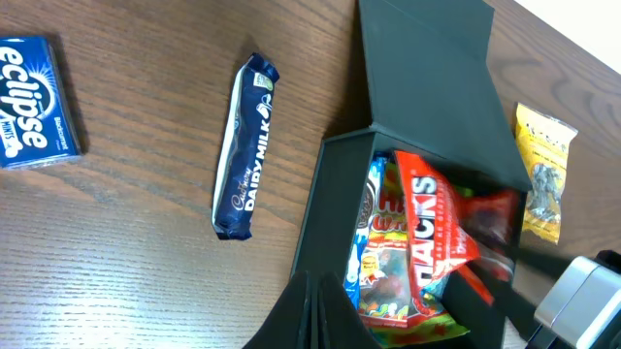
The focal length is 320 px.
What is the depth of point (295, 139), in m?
0.292
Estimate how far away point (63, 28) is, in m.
0.216
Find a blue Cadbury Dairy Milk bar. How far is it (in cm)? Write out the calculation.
Pixel: (245, 144)
Edges: (227, 239), (260, 56)
Size in the image = √((260 - 227)² + (239 - 56)²) = 186 px
Real size ≈ 14.7 cm
Distance from the camera = focal length × real size / size in the image = 320 × 14.7 / 186 = 25.3 cm
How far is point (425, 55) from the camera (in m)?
0.323
